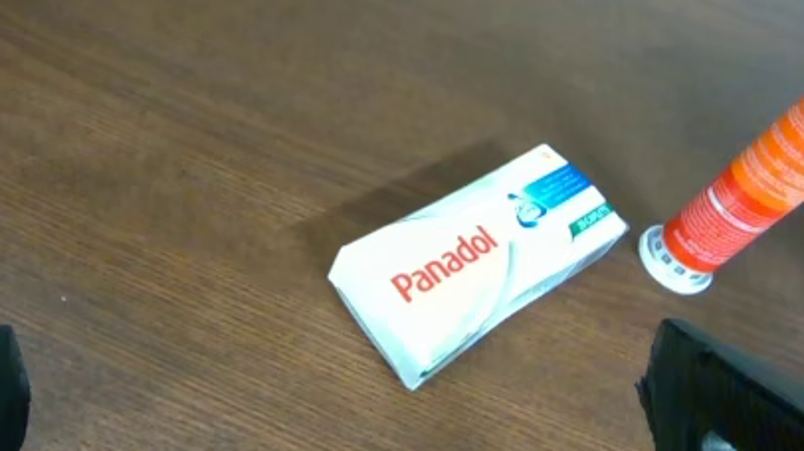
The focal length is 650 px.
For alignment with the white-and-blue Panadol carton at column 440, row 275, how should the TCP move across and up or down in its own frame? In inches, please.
To line the gripper up with the white-and-blue Panadol carton at column 440, row 275 in its own frame, it should move 1.4 in right and 3.0 in down.
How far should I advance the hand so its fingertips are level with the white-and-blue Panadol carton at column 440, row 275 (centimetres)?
Estimated 11.4 cm.
